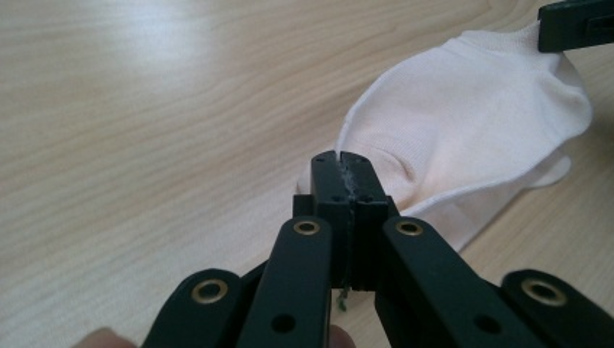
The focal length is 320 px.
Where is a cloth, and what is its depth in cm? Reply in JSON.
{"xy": [459, 125], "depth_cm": 16.9}
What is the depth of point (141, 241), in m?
0.134
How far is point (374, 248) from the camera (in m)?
0.084
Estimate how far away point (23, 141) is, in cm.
14.7
